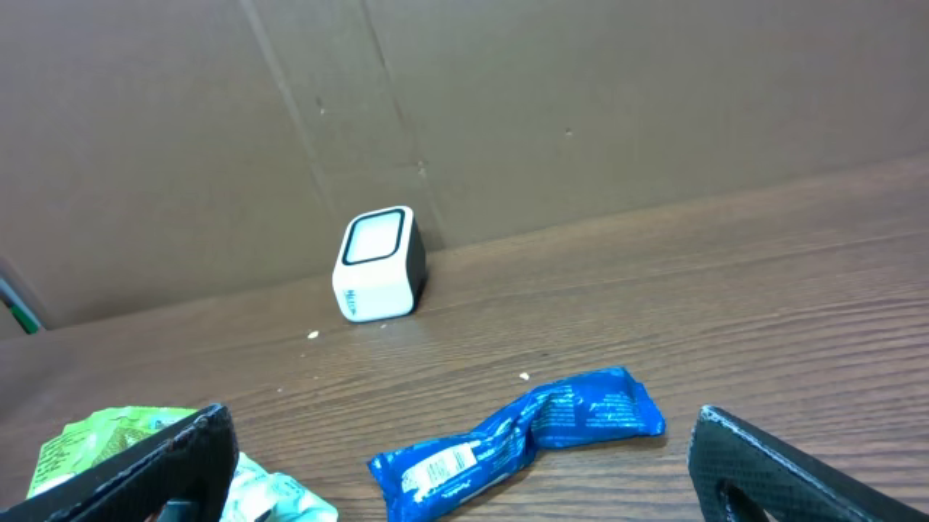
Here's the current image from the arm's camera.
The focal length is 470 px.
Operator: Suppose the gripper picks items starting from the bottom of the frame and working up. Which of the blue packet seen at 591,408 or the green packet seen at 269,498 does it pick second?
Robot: the blue packet
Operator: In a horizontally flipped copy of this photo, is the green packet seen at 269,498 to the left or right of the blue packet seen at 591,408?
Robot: right
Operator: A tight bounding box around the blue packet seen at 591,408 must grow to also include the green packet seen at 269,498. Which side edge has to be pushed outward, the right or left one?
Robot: left
